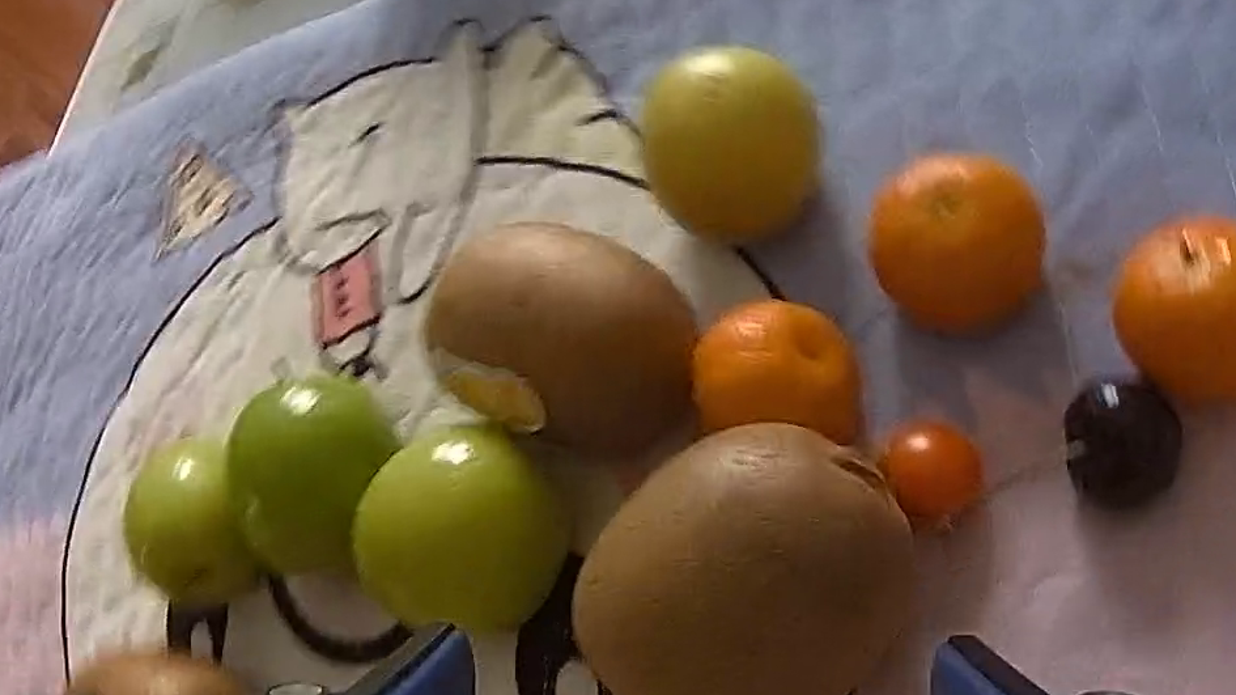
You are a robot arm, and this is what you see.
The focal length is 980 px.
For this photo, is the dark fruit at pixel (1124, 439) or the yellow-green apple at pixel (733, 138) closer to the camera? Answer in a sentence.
Out of the dark fruit at pixel (1124, 439) and the yellow-green apple at pixel (733, 138), closest to the camera is the dark fruit.
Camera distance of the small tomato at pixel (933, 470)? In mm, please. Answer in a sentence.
Along the camera's viewing axis, the small tomato at pixel (933, 470) is 194 mm out.
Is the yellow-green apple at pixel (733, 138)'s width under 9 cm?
Yes
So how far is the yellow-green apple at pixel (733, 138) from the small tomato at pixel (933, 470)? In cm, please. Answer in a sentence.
The straight-line distance between the yellow-green apple at pixel (733, 138) and the small tomato at pixel (933, 470) is 8.8 cm.
